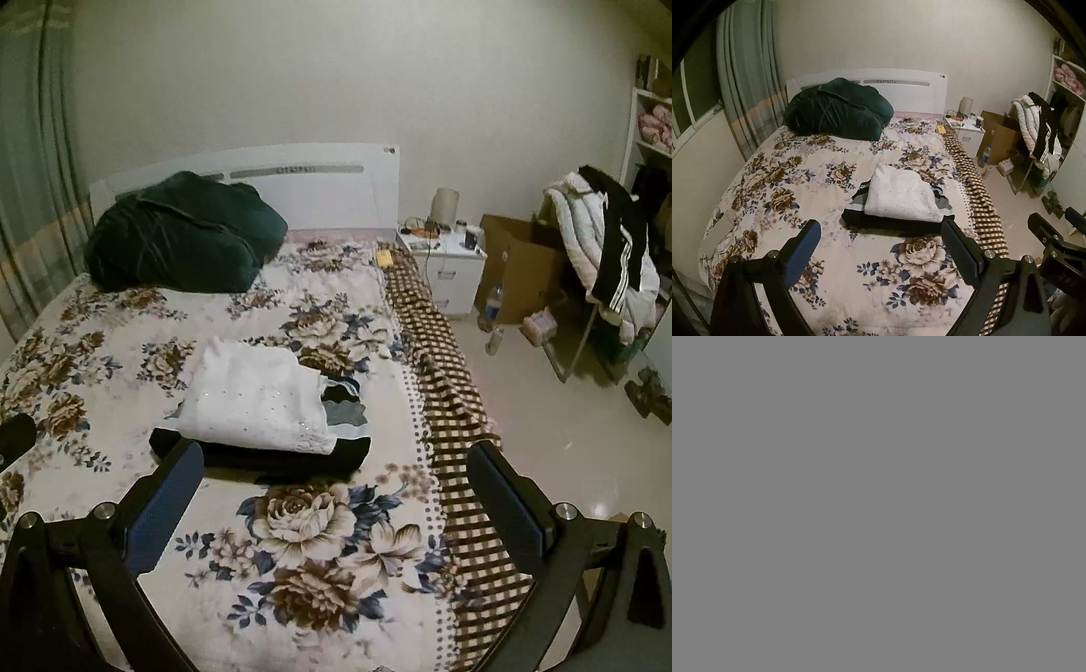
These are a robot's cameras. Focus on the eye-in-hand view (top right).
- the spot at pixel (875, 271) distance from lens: 485 millimeters.
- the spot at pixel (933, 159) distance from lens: 926 millimeters.
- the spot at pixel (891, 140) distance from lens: 1085 millimeters.
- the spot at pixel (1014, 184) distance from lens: 1357 millimeters.
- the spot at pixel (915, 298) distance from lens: 409 millimeters.
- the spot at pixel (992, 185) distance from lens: 1410 millimeters.
